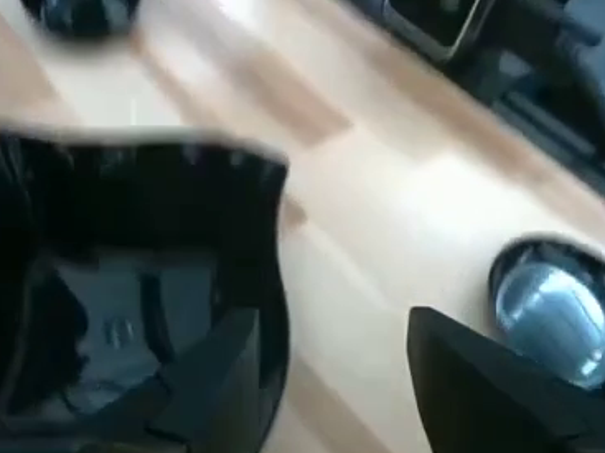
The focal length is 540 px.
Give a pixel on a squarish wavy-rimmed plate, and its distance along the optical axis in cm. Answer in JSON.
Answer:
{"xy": [71, 303], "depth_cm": 14.6}

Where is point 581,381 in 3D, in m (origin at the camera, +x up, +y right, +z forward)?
(-0.041, 0.073, 0.140)

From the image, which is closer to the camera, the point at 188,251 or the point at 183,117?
the point at 188,251

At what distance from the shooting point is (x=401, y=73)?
0.233m

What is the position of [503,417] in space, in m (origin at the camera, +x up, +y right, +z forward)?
(-0.025, 0.026, 0.069)

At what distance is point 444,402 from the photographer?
88 mm

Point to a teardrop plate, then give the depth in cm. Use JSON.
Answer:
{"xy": [576, 312], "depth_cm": 15.5}

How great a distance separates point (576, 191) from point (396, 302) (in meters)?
0.090

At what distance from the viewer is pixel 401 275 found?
16.8 centimetres

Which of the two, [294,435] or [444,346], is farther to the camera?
[294,435]

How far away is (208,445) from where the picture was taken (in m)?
0.065

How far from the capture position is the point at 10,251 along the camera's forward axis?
0.141 m

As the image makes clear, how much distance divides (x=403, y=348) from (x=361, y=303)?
0.018 meters

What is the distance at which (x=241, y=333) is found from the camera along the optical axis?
0.091 metres

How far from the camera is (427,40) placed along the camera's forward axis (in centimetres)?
23.0

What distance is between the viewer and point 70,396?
0.131 m

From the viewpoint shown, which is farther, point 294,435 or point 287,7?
point 287,7

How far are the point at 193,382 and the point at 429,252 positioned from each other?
4.67 inches

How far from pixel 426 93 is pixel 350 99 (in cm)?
3.4
